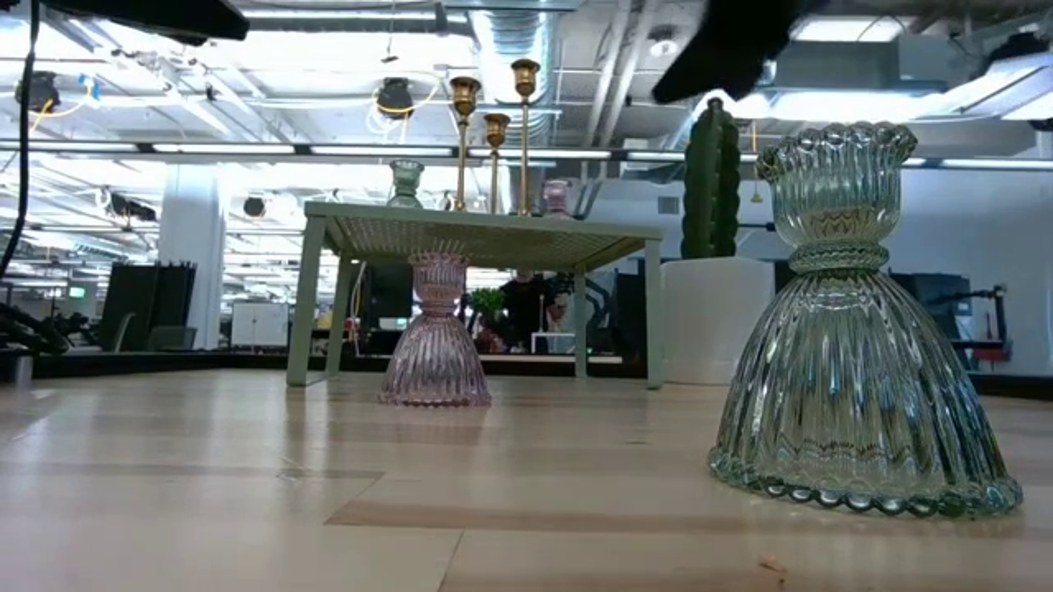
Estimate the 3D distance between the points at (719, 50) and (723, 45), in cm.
0.4
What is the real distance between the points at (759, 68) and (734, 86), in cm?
3.5
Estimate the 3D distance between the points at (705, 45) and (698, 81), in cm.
2.5
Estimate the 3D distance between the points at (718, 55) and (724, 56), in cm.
0.6
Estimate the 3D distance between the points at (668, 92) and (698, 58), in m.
0.03
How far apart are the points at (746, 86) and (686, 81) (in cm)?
9.1
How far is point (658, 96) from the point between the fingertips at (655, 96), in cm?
0.5
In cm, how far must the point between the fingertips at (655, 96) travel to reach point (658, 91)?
0.5
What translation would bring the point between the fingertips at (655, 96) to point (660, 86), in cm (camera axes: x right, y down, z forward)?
0.2, -0.5, -0.6
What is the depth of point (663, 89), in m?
0.39
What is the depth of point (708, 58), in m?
0.38
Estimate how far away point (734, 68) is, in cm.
37.5
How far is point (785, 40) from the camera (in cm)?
38.7
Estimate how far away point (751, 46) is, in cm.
36.2
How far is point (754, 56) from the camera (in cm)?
36.6
